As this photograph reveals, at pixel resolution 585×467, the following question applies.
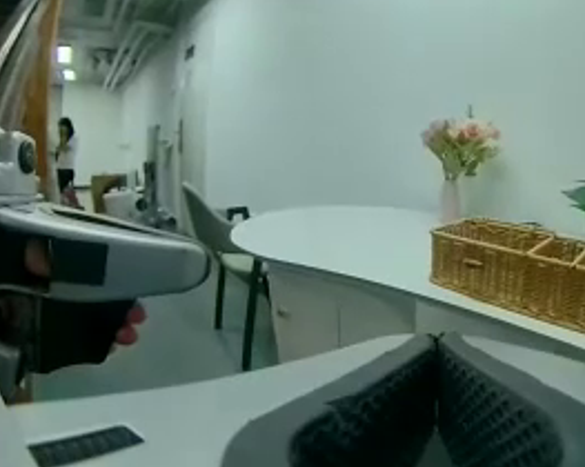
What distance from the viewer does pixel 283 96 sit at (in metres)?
1.853

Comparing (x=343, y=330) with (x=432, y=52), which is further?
(x=432, y=52)

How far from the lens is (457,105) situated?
934 millimetres

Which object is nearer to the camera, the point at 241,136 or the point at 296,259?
the point at 296,259

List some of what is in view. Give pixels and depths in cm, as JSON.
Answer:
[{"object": "wicker box", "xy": [532, 272], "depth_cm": 38.1}]

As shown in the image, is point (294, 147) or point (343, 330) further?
point (294, 147)

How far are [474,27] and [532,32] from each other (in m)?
0.207

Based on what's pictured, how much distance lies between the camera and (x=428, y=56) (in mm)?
997

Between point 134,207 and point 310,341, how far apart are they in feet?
17.123

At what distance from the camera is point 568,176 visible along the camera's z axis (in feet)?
2.205

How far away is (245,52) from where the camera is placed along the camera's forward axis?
2.252 m

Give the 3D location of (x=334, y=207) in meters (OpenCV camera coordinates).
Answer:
(0.143, -0.087, 1.189)

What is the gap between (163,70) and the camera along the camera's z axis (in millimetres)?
4481

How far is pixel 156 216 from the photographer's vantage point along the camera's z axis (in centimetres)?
466.5

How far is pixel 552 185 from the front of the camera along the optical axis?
2.348 ft

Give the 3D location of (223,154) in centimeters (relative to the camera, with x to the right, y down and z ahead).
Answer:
(-55.3, -59.5, 272.4)

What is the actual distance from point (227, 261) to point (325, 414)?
1.732 metres

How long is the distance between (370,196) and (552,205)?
2.447ft
